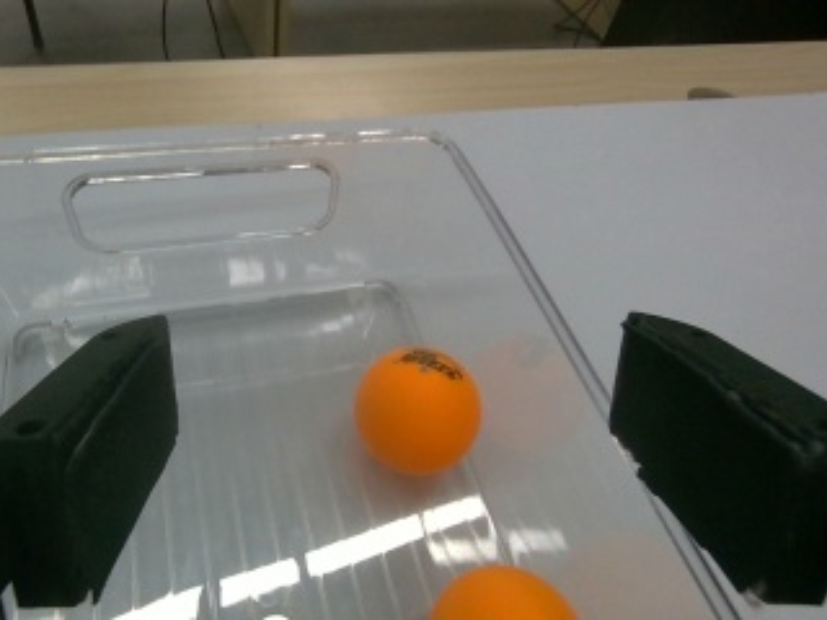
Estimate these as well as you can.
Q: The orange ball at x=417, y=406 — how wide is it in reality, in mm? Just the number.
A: 38
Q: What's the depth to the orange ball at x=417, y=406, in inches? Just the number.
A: 6.5
